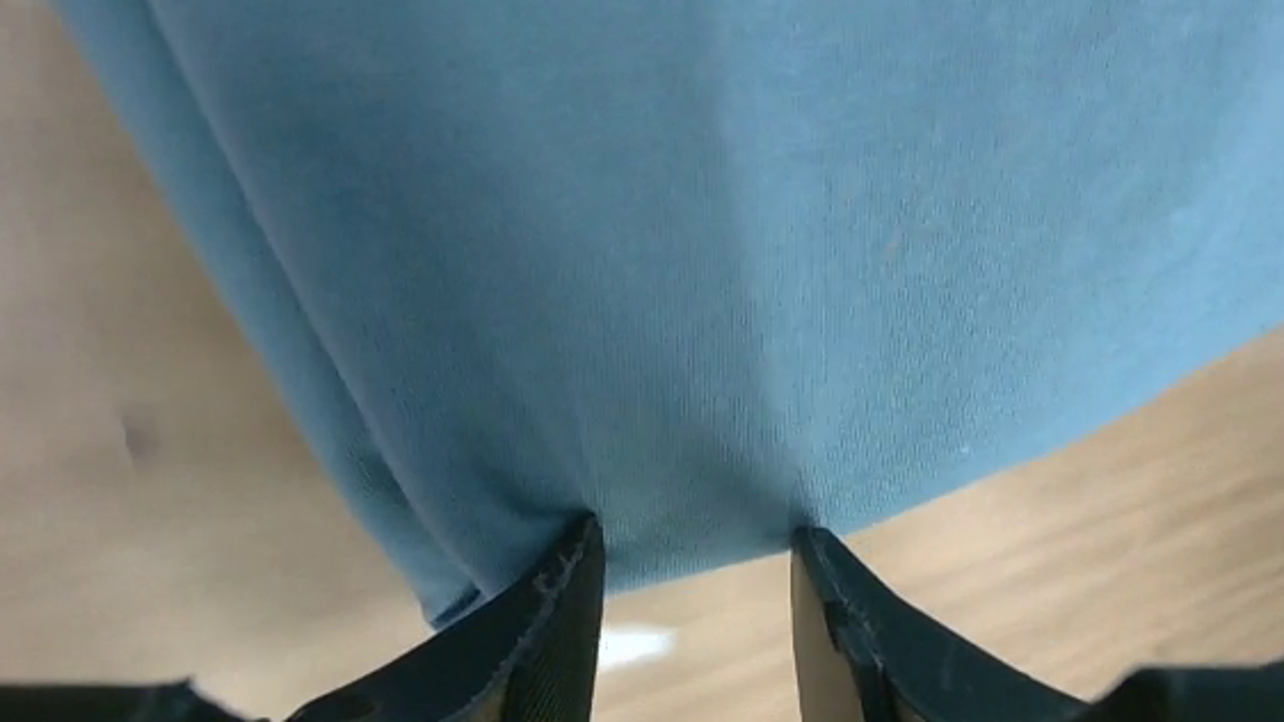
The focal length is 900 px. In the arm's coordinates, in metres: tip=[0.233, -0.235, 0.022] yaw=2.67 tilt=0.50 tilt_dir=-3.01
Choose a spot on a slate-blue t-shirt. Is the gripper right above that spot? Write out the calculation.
Slate-blue t-shirt: at (743, 197)
Going straight down, the gripper lands at: (682, 510)
Gap right in the picture ~ 0.010 m
Gap up in the picture ~ 0.055 m
Picture right, in the arm's axes = (cos(yaw), sin(yaw)) = (cos(2.67), sin(2.67)) = (-0.891, 0.454)
Picture up, in the arm's axes = (-sin(yaw), cos(yaw)) = (-0.454, -0.891)
Move = gap right * picture right + gap up * picture up = 0.010 * (-0.891, 0.454) + 0.055 * (-0.454, -0.891) = (-0.034, -0.044) m
New position = tip + move = (0.233, -0.235) + (-0.034, -0.044) = (0.199, -0.279) m
Distance to move = sqrt((-0.034)**2 + (-0.044)**2) = 0.056 m
Lined up (within 0.02 m)? 0.056 >= 0.02, so no
